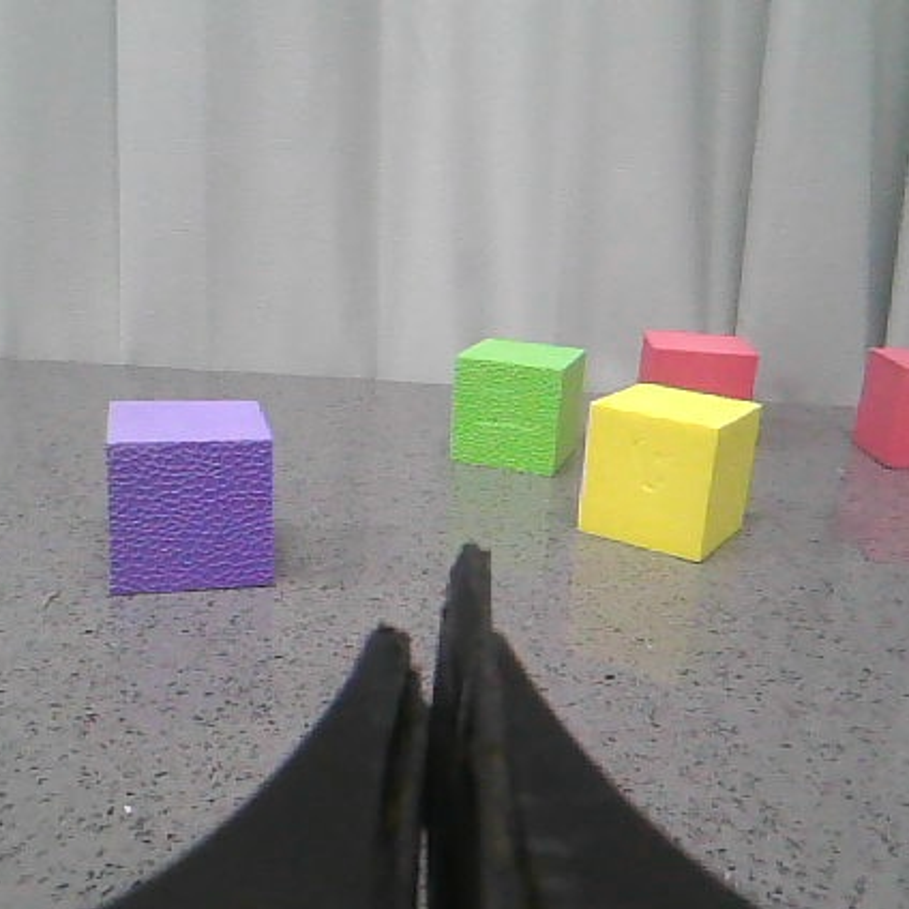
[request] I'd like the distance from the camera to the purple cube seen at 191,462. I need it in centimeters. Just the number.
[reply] 38.7
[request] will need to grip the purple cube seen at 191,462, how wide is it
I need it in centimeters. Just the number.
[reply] 5.8
